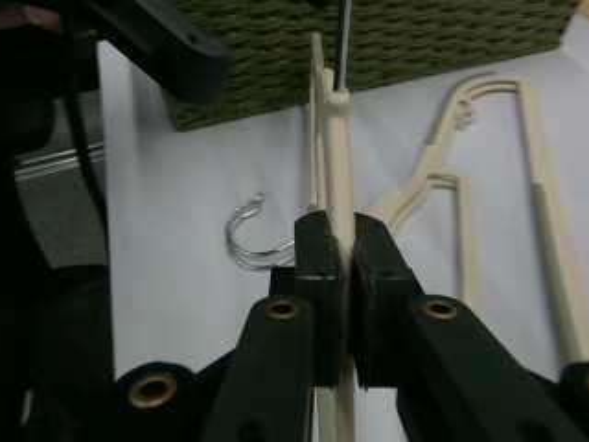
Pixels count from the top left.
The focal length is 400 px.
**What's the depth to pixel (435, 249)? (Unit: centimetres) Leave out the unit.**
24.4

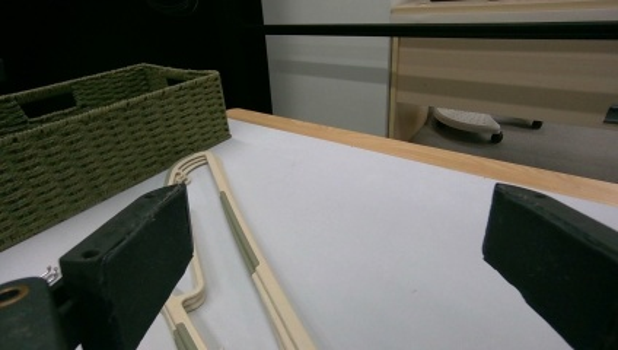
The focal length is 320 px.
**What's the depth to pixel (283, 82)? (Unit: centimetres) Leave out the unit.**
176.8

